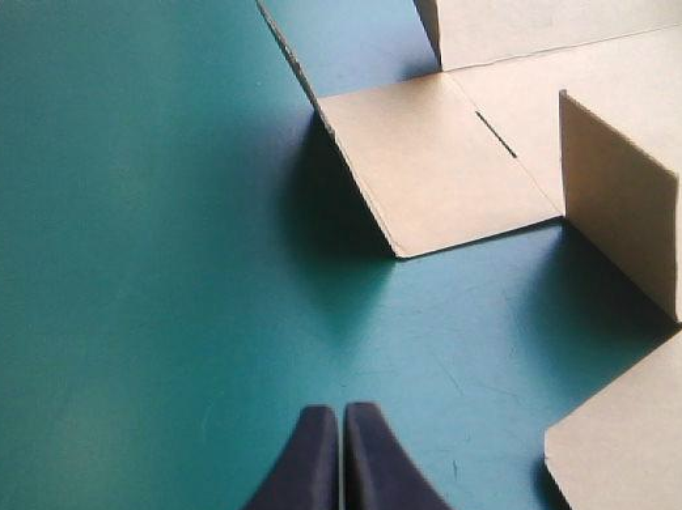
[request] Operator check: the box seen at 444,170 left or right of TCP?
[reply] right
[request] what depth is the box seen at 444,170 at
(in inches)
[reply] 16.8 inches
